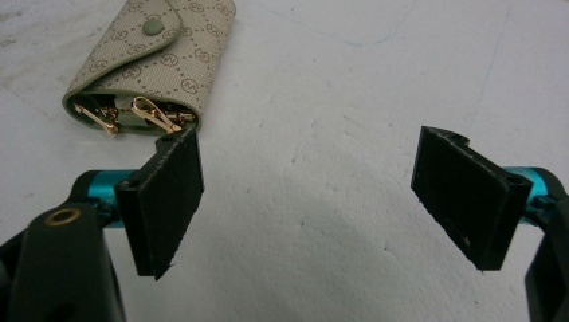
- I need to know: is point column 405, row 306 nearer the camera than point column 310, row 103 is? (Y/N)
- Y.
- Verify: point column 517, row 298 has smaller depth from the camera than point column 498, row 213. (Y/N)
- N.
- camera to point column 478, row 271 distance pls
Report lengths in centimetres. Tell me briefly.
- 12.4 cm.
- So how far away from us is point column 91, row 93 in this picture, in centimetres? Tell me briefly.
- About 13.1 cm.
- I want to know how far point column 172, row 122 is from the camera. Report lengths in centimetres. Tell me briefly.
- Estimated at 13.9 cm.
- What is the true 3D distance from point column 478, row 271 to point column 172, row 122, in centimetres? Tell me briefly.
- Approximately 15.2 cm.
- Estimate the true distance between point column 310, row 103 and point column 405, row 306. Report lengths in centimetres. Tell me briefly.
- Roughly 11.1 cm in a straight line.
